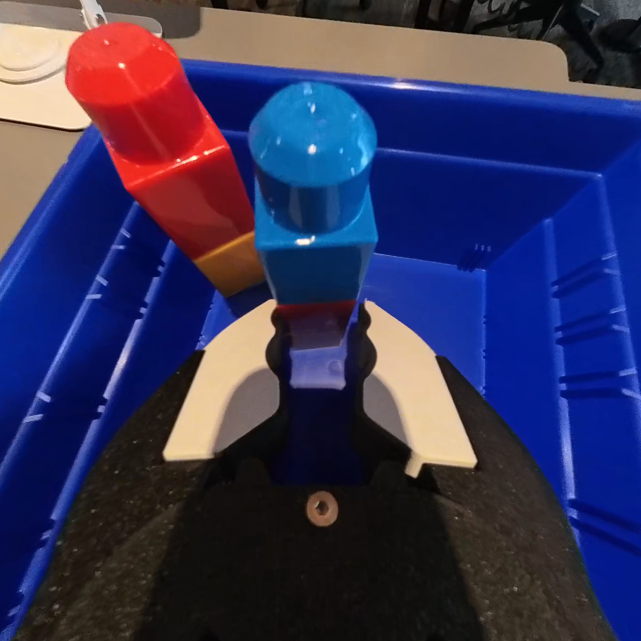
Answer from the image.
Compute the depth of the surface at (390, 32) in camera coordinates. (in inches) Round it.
about 11 in

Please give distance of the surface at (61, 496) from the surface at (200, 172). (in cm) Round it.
about 13 cm

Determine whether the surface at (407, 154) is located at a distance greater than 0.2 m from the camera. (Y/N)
N

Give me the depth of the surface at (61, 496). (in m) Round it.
about 0.11 m

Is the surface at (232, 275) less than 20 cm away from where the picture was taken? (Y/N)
Y

